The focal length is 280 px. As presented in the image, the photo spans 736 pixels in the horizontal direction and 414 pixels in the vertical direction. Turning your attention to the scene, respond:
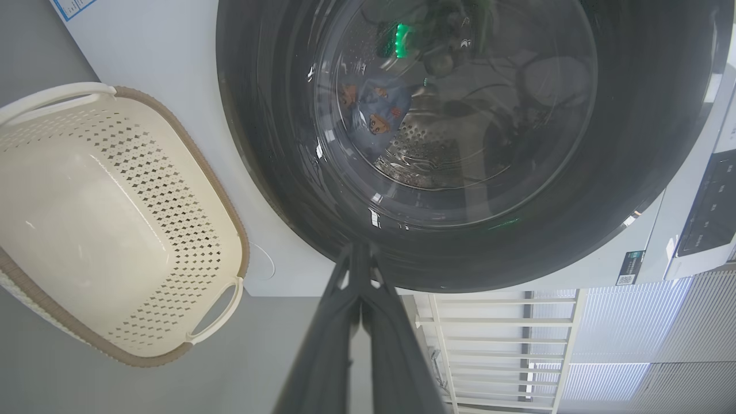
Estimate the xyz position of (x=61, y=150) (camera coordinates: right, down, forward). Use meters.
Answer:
(-0.387, -0.063, 0.336)

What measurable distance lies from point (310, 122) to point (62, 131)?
280 millimetres

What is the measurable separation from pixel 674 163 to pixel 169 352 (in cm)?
55.9

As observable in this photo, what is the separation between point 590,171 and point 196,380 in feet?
2.097

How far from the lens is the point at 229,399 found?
0.511 m

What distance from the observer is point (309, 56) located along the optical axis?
29.7cm

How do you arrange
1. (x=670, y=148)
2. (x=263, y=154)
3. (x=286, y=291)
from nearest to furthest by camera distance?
(x=670, y=148), (x=263, y=154), (x=286, y=291)

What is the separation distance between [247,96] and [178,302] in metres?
0.307

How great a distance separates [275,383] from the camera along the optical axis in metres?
0.631

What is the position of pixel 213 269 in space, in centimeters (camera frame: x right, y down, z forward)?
(-23.9, 10.8, 43.4)

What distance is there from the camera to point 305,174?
0.355 m

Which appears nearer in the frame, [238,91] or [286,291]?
[238,91]

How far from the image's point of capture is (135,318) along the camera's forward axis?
37.7 cm

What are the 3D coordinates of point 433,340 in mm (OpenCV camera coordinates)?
(400, 858, 1721)

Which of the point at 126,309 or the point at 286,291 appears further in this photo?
the point at 286,291

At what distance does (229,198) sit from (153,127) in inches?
5.38

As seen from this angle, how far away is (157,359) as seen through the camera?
303 mm

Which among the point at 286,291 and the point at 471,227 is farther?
the point at 286,291

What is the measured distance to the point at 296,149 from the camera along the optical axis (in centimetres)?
34.3

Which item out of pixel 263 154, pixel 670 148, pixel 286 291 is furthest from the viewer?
pixel 286 291

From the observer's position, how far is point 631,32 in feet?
0.714

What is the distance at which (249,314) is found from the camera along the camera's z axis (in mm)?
591

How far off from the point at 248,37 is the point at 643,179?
0.411 metres
